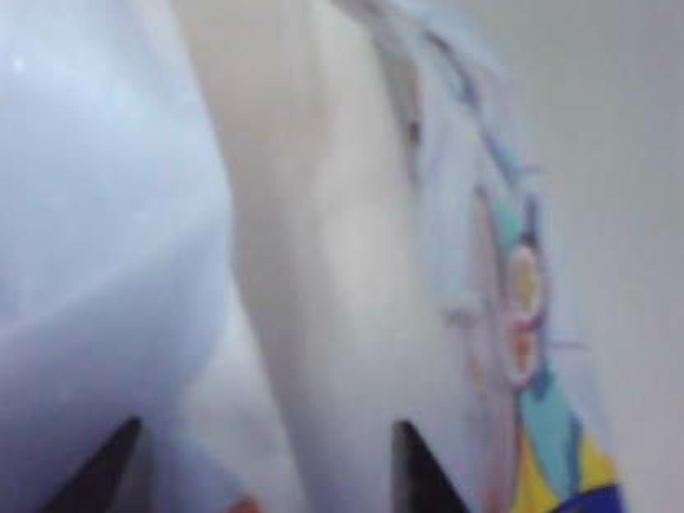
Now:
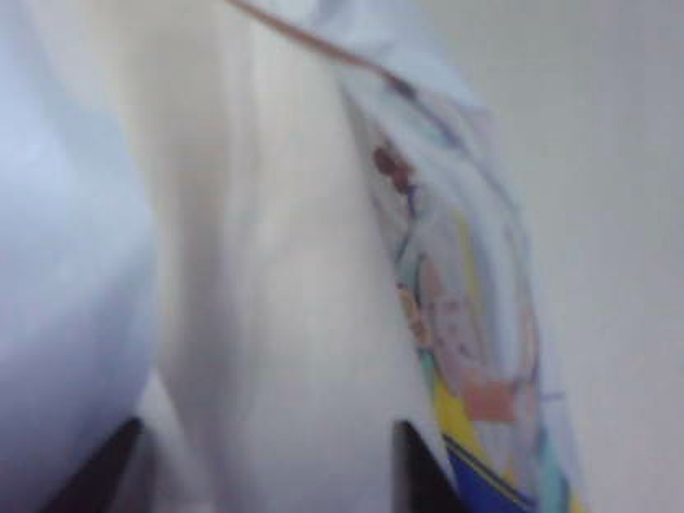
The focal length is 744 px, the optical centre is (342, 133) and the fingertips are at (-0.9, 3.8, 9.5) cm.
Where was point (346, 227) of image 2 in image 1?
[391, 198]
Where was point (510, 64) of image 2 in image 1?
[541, 56]
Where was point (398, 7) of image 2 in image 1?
out of view
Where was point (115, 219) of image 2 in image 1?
[191, 175]
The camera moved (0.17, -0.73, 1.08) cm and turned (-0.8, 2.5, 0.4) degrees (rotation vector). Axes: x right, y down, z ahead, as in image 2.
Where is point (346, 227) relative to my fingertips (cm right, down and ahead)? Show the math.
Match in image 1: (391, 198)
Lens distortion: small
Without the rotation = (391, 198) rotated by (0.8, -2.5, -0.4) degrees = (359, 187)
Parallax in y = 187 - 227 = -40 px
Pixels from centre = 187 - 133 = 54 px
Depth = (focal length * move down - pixels from centre * move ahead) / parallax = (744 * (-0.73) - 54 * 1.08) / (-40) = (-543.12 - 58.32) / (-40) = -601.44 / (-40) = 15.0 cm
Right of the camera = (x - centre x) * depth / focal length = (346 - 342) * 15.0 / 744 = 0.1 cm
Down from the camera = (y - centre y) * depth / focal length = (227 - 133) * 15.0 / 744 = 1.9 cm
From the fingertips = (right, down, depth) - fingertips = (0.1, 1.9, 15.0) - (-0.9, 3.8, 9.5) = (1.0, -1.9, 5.5) cm
Is that point where the fingertips would close? no
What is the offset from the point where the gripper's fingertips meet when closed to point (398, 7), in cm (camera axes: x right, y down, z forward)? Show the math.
Match in image 1: out of view, so can't triangulate
Depth ≈ 16.4 cm
Right of the camera = (x - centre x) * depth / focal length = (398 - 342) * 16.4 / 744 = 1.2 cm
Down from the camera = (y - centre y) * depth / focal length = (7 - 133) * 16.4 / 744 = -2.8 cm
From the fingertips = (right, down, depth) - fingertips = (1.2, -2.8, 16.4) - (-0.9, 3.8, 9.5) = (2.1, -6.6, 6.9) cm
Is that point where the fingertips would close? no
